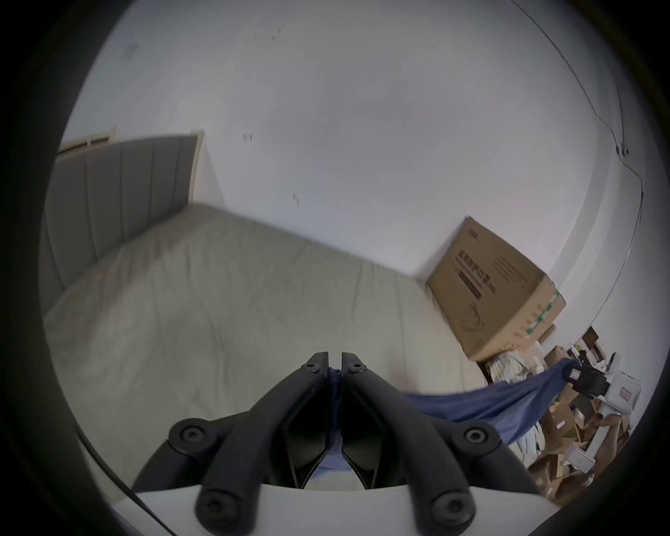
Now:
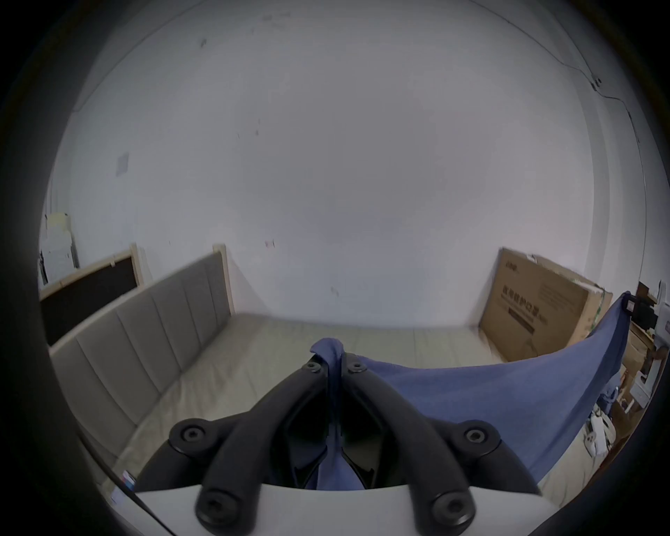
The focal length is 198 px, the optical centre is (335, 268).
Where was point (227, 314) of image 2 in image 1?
[184, 201]
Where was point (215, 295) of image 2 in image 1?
[178, 175]
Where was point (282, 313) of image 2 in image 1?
[239, 211]
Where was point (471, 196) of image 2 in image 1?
[454, 156]
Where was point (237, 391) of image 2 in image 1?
[171, 262]
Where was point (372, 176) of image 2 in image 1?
[367, 103]
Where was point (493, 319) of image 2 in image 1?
[442, 278]
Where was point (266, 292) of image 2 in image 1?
[228, 185]
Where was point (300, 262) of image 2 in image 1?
[271, 161]
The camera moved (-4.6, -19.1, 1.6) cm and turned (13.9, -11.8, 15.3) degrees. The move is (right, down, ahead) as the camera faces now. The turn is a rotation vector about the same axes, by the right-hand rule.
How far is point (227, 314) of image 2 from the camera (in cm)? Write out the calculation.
Match in image 1: (184, 201)
Lens distortion: too large to triangulate
Depth ≈ 95.3 cm
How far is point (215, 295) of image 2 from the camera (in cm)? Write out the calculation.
Match in image 1: (178, 175)
Lens distortion: too large to triangulate
Depth ≈ 84.6 cm
